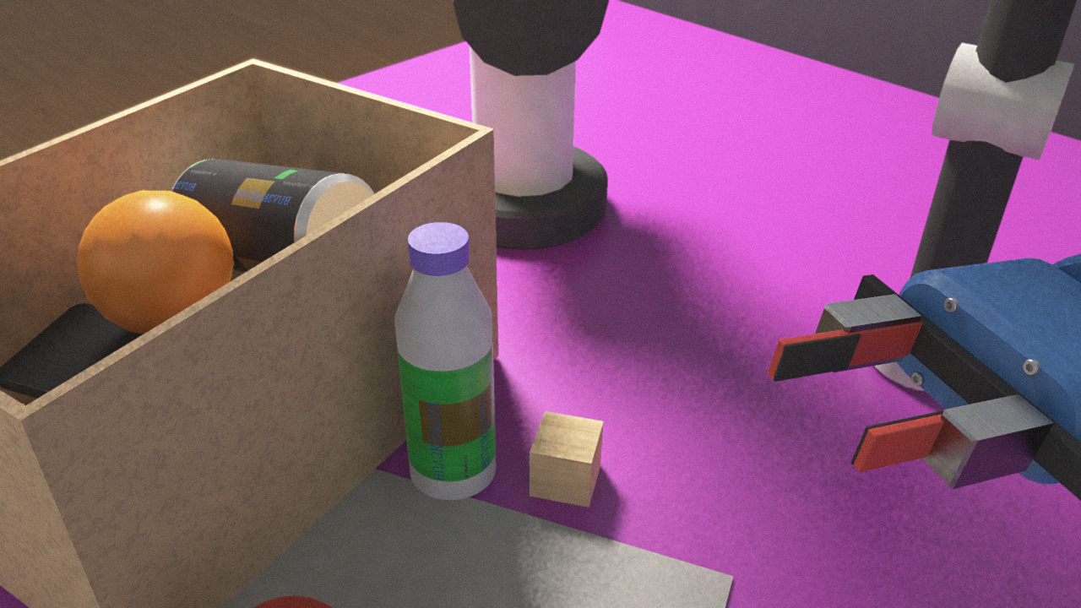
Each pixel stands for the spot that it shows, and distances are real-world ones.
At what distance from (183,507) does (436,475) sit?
144 millimetres

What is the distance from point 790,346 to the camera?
28.9 centimetres

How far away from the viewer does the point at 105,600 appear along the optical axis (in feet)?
1.333

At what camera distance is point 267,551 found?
0.494 metres

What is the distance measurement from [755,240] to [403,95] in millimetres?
442

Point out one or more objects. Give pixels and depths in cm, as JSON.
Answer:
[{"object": "cube", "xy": [566, 458], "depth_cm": 51.9}]

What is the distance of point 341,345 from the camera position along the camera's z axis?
49.1 centimetres

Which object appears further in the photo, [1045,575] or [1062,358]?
[1045,575]

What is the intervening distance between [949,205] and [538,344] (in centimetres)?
28.1

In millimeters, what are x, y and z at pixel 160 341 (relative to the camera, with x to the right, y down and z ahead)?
(-157, 16, 386)

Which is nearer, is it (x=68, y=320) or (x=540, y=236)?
(x=68, y=320)

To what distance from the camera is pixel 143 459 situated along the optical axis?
39.9cm

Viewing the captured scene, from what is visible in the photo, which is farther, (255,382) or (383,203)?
(383,203)

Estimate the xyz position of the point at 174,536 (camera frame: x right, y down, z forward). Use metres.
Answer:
(-0.169, 0.107, 0.430)

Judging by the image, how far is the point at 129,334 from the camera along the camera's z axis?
0.517 m

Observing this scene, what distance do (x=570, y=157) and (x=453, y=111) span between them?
0.256 metres

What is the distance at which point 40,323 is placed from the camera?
556mm

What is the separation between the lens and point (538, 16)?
66.2 centimetres
